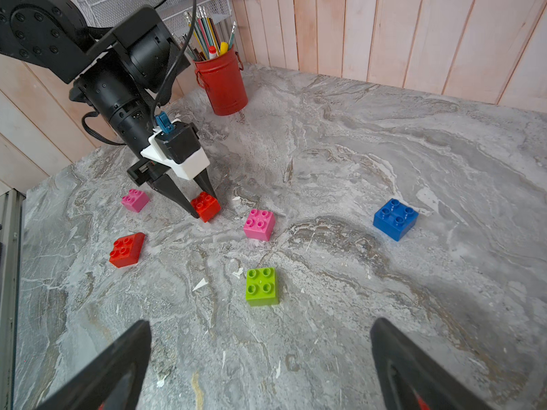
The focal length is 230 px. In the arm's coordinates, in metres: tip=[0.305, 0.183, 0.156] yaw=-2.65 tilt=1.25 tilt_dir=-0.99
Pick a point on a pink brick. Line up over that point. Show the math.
Pink brick: pixel (261, 221)
Spot straight below the gripper: (305, 389)
Offset right in the image ≈ -0.037 m
Offset up in the image ≈ 0.163 m
Image right, in the arm's axes = (cos(yaw), sin(yaw)) = (cos(-2.65), sin(-2.65)) = (-0.882, -0.472)
Image up, in the arm's axes = (-sin(yaw), cos(yaw)) = (0.472, -0.882)
Move = offset right × image right + offset up × image up = -0.037 × (-0.882, -0.472) + 0.163 × (0.472, -0.882) = (0.110, -0.126) m
New position = tip + move = (0.305, 0.183) + (0.110, -0.126) = (0.415, 0.057) m
Length of the move = √(0.110² + (-0.126)²) = 0.167 m
Lined up to begin with (within 0.02 m)? 0.167 ≥ 0.02, so no
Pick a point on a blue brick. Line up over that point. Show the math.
Blue brick: pixel (395, 218)
Spot straight below the gripper: (305, 389)
Offset right in the image ≈ 0.118 m
Offset up in the image ≈ 0.136 m
Image right, in the arm's axes = (cos(yaw), sin(yaw)) = (cos(-2.65), sin(-2.65)) = (-0.882, -0.472)
Image up, in the arm's axes = (-sin(yaw), cos(yaw)) = (0.472, -0.882)
Move = offset right × image right + offset up × image up = 0.118 × (-0.882, -0.472) + 0.136 × (0.472, -0.882) = (-0.040, -0.176) m
New position = tip + move = (0.305, 0.183) + (-0.040, -0.176) = (0.265, 0.007) m
Length of the move = √((-0.040)² + (-0.176)²) = 0.180 m
Lined up to begin with (within 0.02 m)? 0.180 ≥ 0.02, so no
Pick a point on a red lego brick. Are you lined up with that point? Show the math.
Red lego brick: pixel (124, 255)
Spot straight below the gripper: (305, 389)
Offset right in the image ≈ -0.237 m
Offset up in the image ≈ 0.144 m
Image right, in the arm's axes = (cos(yaw), sin(yaw)) = (cos(-2.65), sin(-2.65)) = (-0.882, -0.472)
Image up, in the arm's axes = (-sin(yaw), cos(yaw)) = (0.472, -0.882)
Move = offset right × image right + offset up × image up = -0.237 × (-0.882, -0.472) + 0.144 × (0.472, -0.882) = (0.277, -0.015) m
New position = tip + move = (0.305, 0.183) + (0.277, -0.015) = (0.582, 0.168) m
Length of the move = √(0.277² + (-0.015)²) = 0.277 m
Lined up (within 0.02 m)? 0.277 ≥ 0.02, so no
